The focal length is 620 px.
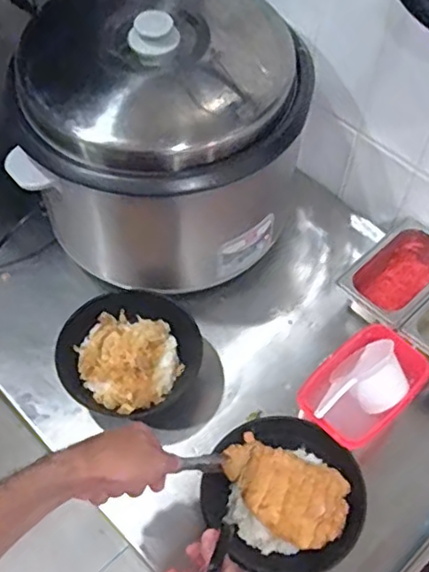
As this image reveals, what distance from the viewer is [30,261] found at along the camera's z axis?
3.141 ft

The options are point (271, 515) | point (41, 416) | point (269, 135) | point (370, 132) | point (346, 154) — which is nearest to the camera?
point (271, 515)

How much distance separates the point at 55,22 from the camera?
812 millimetres

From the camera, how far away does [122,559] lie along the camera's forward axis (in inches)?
59.54

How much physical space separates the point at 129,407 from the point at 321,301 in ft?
1.175

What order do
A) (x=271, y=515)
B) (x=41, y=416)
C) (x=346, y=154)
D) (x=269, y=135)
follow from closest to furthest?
(x=271, y=515), (x=269, y=135), (x=41, y=416), (x=346, y=154)

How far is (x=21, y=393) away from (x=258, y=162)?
1.485ft

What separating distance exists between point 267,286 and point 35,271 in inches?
14.18

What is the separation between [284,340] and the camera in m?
0.943

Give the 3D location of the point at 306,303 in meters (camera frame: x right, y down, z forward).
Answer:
(0.142, 0.029, 0.958)

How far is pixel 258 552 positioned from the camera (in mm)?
675

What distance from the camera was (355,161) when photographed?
1.034m

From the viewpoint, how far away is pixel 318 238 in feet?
3.328

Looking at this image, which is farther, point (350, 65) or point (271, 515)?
point (350, 65)

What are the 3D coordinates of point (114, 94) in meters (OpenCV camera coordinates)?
(-0.119, -0.224, 0.763)

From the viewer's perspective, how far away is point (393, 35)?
2.644 feet

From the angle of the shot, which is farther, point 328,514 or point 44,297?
point 44,297

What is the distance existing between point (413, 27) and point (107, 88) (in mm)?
371

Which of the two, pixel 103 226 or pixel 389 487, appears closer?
pixel 389 487

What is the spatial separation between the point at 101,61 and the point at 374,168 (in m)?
0.473

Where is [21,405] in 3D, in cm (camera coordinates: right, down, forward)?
(-27.3, 17.0, 85.4)

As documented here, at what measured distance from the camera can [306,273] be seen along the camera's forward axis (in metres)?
0.969

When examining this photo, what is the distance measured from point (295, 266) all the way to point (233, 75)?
0.290 meters
